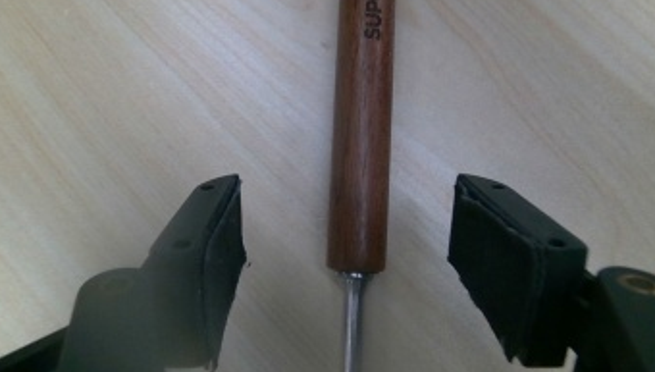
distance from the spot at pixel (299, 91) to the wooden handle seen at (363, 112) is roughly 27 mm
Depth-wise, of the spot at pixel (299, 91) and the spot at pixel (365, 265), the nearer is the spot at pixel (365, 265).
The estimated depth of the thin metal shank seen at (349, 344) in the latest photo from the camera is 126 mm.
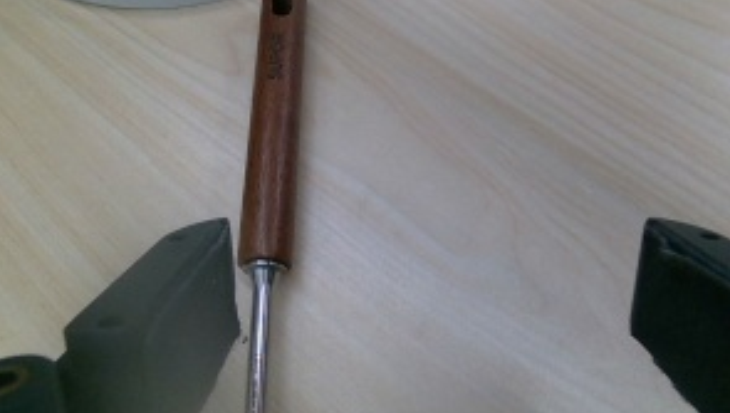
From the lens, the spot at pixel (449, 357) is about 161 mm away.
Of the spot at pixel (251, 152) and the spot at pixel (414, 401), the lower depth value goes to the spot at pixel (414, 401).
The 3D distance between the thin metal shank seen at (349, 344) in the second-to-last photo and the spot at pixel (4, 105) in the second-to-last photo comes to 140 mm.
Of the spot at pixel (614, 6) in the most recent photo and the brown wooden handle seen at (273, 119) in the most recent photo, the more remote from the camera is the spot at pixel (614, 6) in the most recent photo.
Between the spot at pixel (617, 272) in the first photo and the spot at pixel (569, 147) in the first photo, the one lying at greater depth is the spot at pixel (569, 147) in the first photo.
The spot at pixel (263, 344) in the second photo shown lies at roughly 160 mm from the camera.
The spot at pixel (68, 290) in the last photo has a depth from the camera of 182 mm.
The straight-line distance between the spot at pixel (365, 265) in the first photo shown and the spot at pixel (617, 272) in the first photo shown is 60 mm.
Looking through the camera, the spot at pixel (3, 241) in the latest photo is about 192 mm away.
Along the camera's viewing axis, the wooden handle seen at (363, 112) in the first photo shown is 121 mm out.
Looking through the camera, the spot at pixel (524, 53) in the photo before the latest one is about 138 mm away.
